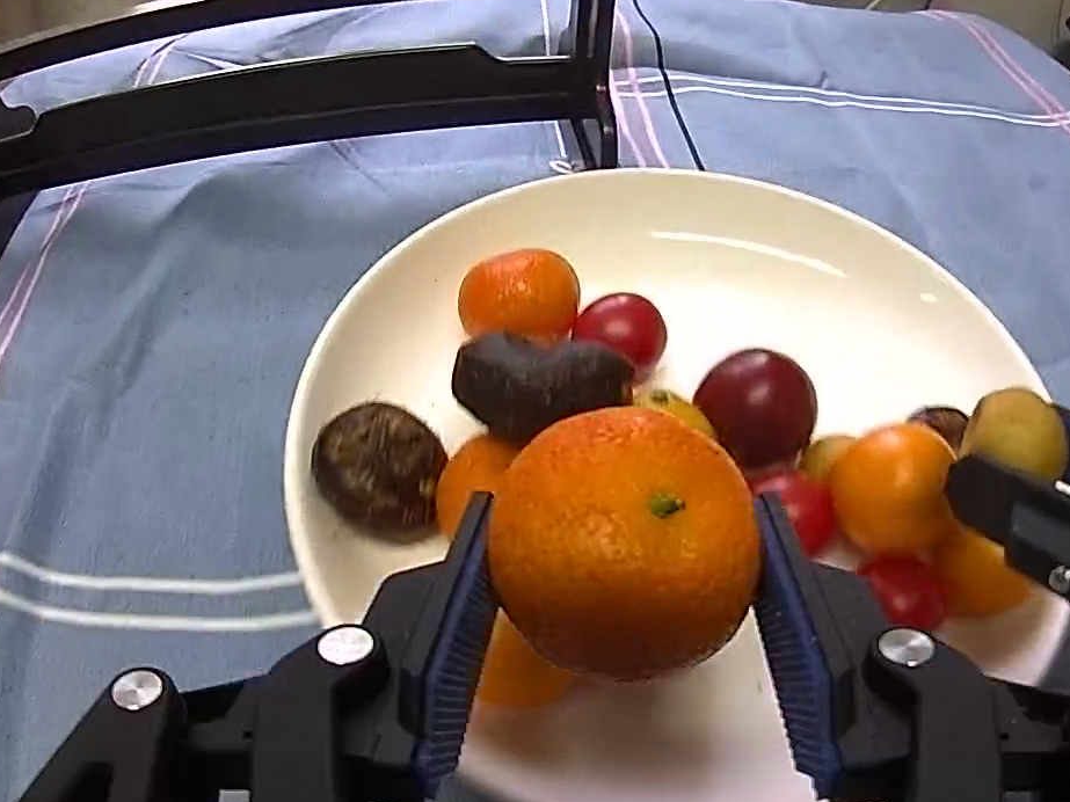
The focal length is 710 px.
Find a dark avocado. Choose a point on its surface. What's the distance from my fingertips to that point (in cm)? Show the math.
Where the fingertips would meet: at (622, 522), depth ≈ 13.1 cm
Dark avocado: at (537, 381), depth ≈ 17.4 cm
Ahead = object depth − fingertip depth = 17.4 − 13.1 = 4.3 cm
Right of the fingertips ≈ -2.1 cm
Down from the fingertips ≈ -2.4 cm
Total distance = √(ahead² + right² + down²) = √(4.3² + (-2.1)² + (-2.4)²) = 5.4 cm
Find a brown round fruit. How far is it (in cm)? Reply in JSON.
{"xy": [378, 468], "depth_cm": 18.3}
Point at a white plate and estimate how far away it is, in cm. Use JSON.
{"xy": [748, 257], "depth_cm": 29.4}
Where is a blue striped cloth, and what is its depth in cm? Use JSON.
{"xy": [52, 387], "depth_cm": 22.1}
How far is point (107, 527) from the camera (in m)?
0.190
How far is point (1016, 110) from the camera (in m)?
0.466
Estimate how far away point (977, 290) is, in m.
0.315
